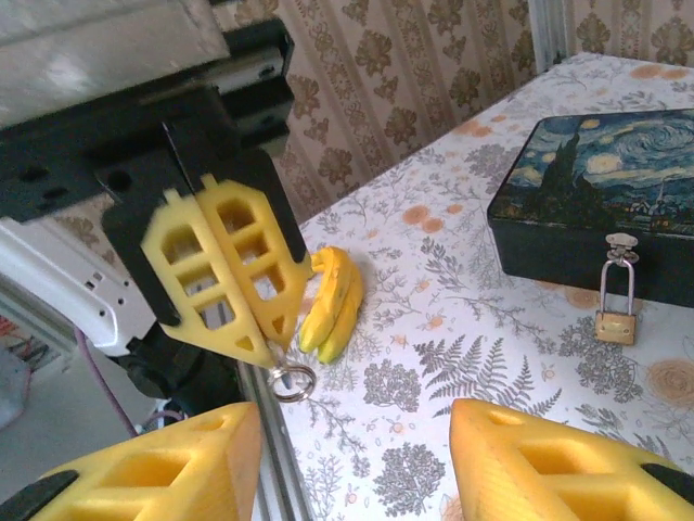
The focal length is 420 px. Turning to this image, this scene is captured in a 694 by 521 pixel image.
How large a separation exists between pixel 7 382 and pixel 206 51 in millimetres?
810

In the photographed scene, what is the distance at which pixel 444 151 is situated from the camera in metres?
0.691

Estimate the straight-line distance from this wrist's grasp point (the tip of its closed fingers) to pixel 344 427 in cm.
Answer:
34.8

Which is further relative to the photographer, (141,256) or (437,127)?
(437,127)

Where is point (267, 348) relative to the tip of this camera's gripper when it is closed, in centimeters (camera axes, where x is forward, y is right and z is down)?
(4.5, -2.8, -0.7)

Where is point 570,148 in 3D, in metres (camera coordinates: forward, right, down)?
(0.438, 0.230, -0.117)

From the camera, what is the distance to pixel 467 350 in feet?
1.379

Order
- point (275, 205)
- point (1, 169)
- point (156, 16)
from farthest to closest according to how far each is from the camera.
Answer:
point (275, 205) > point (1, 169) > point (156, 16)

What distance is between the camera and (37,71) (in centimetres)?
6.0

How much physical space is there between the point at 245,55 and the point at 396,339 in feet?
1.233

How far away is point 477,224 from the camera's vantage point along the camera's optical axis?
0.541 meters

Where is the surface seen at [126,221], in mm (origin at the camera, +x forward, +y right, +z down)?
(115, -61, -10)

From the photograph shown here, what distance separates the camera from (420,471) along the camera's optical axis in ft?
1.174

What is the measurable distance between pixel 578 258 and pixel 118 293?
425 millimetres

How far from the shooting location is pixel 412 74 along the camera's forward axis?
0.739 m

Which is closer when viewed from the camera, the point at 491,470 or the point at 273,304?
the point at 491,470

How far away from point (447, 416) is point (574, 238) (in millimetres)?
195

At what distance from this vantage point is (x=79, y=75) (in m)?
0.063

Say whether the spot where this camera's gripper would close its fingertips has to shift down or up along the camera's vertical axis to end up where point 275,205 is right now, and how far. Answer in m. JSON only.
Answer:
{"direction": "up", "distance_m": 0.053}

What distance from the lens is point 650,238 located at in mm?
331

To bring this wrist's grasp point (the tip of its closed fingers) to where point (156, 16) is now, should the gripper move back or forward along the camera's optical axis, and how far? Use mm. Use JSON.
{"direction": "back", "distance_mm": 32}

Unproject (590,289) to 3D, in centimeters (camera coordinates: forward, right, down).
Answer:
(41.1, 23.5, 2.8)

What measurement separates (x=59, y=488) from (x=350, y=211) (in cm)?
63.1

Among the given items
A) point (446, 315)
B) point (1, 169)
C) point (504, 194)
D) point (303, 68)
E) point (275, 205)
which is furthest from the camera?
point (303, 68)

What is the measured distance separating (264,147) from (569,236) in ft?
1.004

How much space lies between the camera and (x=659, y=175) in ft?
1.195

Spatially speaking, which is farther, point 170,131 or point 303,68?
point 303,68
